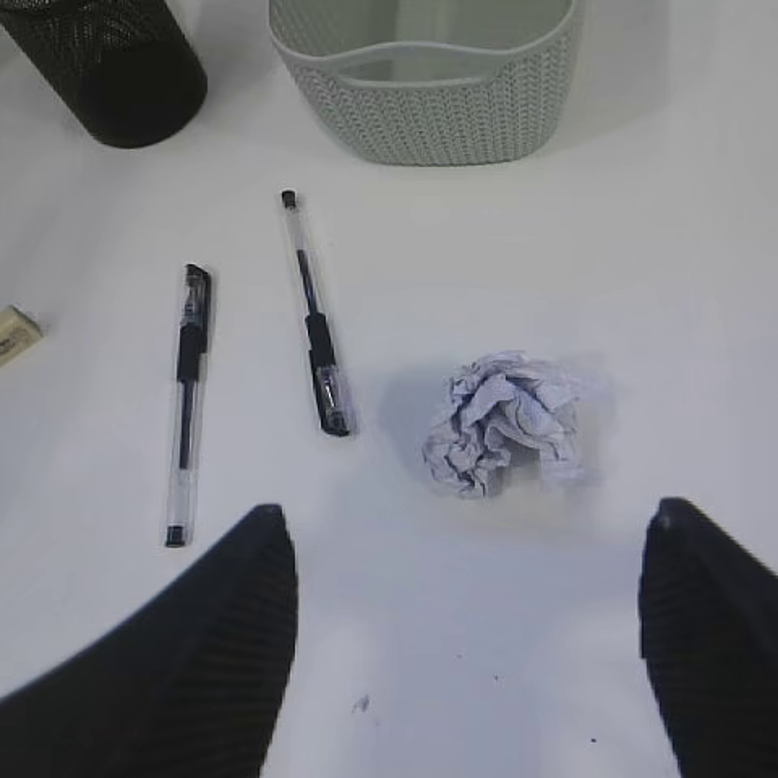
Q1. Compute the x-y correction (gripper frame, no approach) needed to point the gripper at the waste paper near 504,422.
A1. In the gripper's own frame, pointing the fingers straight at the waste paper near 504,422 calls for a shift of 2.1 cm to the right and 8.9 cm down.

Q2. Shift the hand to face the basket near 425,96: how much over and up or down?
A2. 1.2 cm to the left and 3.1 cm up.

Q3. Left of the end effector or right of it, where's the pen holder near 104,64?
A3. The pen holder near 104,64? left.

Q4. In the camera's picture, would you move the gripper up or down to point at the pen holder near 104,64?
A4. Shift up, then it points at the pen holder near 104,64.

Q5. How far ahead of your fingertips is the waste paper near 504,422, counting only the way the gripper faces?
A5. 19.1 cm or so.

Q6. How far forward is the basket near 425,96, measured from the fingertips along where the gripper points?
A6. About 28.9 cm, forward only.

